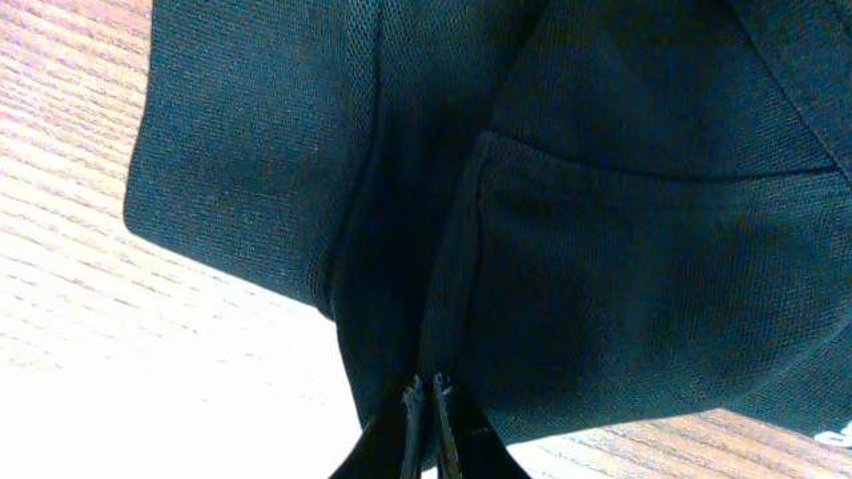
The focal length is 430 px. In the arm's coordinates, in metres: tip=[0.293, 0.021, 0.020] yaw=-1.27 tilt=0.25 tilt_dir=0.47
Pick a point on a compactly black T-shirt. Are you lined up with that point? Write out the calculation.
Compactly black T-shirt: at (530, 178)
Going straight down, the gripper lands at: (428, 351)
Gap right in the image ≈ 0.026 m
Gap up in the image ≈ 0.044 m
Image right, in the arm's axes = (cos(yaw), sin(yaw)) = (cos(-1.27), sin(-1.27)) = (0.296, -0.955)
Image up, in the arm's axes = (-sin(yaw), cos(yaw)) = (0.955, 0.296)
Move = gap right × image right + gap up × image up = 0.026 × (0.296, -0.955) + 0.044 × (0.955, 0.296) = (0.050, -0.012) m
New position = tip + move = (0.293, 0.021) + (0.050, -0.012) = (0.343, 0.009) m
Length of the move = √(0.050² + (-0.012)²) = 0.051 m
Lined up (within 0.02 m)? 0.051 ≥ 0.02, so no
